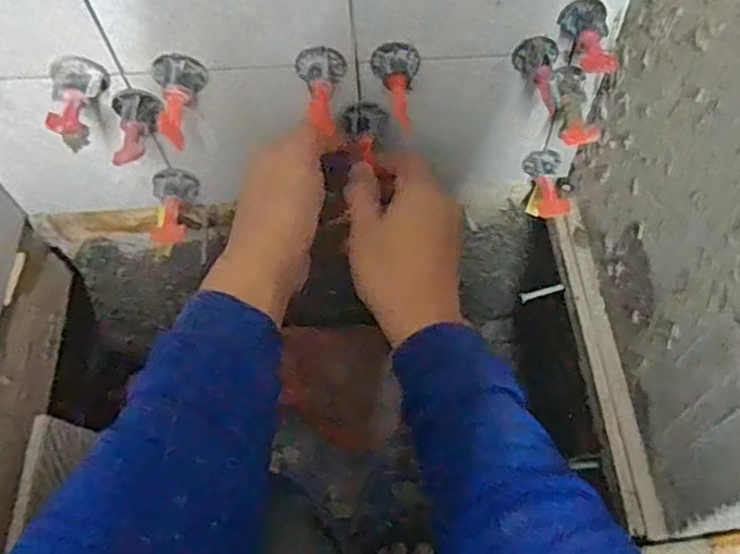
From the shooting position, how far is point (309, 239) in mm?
405

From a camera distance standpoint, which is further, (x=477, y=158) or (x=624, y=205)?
(x=477, y=158)

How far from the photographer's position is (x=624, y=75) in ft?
1.362

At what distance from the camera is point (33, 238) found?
22.80 inches

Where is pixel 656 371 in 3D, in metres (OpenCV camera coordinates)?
(0.191, 0.063, 0.415)

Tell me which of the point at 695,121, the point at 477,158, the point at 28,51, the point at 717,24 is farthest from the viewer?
the point at 477,158

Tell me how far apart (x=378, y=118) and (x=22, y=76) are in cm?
22.9

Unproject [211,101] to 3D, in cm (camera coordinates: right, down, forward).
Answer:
(-10.8, -12.3, 45.5)

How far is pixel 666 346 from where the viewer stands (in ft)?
1.287

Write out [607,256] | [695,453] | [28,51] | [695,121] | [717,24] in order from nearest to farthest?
[717,24]
[695,121]
[695,453]
[28,51]
[607,256]

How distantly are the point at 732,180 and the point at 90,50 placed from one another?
38.2 centimetres

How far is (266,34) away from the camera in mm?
409

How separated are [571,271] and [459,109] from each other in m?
0.165

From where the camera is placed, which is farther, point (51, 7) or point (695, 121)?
point (51, 7)

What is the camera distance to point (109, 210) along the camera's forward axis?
57.3 cm

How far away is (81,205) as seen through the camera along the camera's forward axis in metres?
0.564

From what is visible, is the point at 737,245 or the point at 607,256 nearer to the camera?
the point at 737,245

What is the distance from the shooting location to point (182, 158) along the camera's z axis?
0.513m

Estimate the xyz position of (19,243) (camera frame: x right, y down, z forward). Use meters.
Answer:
(-0.274, -0.029, 0.546)

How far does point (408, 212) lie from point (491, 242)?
330mm

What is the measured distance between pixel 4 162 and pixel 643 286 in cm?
47.7

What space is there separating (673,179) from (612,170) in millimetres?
101

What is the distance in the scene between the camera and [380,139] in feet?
1.549
